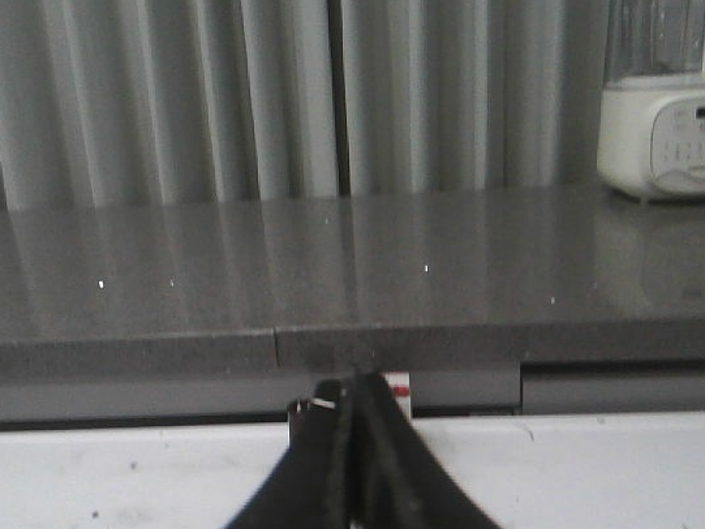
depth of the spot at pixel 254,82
1137 millimetres
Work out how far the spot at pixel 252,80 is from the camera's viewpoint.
1138 millimetres
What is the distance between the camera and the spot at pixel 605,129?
1016 millimetres
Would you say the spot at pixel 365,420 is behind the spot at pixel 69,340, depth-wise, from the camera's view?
no
